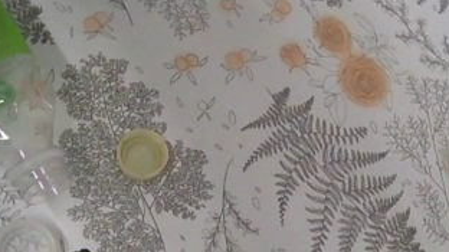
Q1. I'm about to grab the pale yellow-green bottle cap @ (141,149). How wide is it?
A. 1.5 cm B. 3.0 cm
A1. B

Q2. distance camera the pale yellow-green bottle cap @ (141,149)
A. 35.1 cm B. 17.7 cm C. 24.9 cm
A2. A

